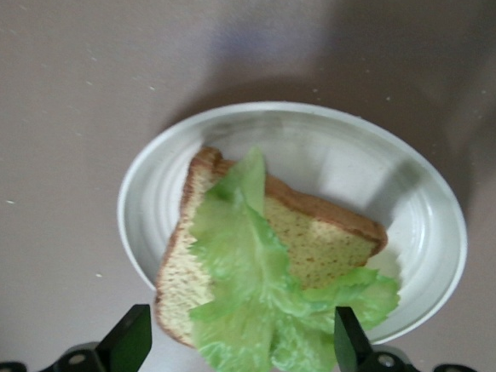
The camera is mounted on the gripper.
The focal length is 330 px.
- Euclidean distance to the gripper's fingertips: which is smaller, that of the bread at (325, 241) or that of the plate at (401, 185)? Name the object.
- the bread
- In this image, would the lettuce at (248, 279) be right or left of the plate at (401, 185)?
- left
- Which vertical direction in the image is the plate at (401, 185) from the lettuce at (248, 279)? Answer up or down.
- up
